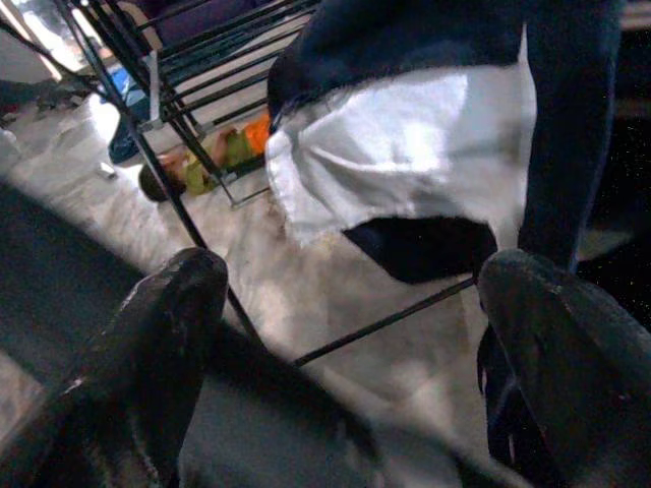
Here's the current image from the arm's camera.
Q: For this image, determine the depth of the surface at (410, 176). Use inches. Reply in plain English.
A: In this image, the depth of the surface at (410, 176) is roughly 9.2 in.
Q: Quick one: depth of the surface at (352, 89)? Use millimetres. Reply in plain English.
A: The surface at (352, 89) sits 226 mm from the camera.
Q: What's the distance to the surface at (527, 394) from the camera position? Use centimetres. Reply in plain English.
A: Measured from the camera, the surface at (527, 394) is 8.1 cm away.
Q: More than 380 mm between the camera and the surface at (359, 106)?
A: Nope
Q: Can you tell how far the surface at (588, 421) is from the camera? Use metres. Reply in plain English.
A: The camera is separated from the surface at (588, 421) by 0.065 m.
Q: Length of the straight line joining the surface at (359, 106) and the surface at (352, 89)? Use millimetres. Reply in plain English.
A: The direct distance between the surface at (359, 106) and the surface at (352, 89) works out to 10 mm.
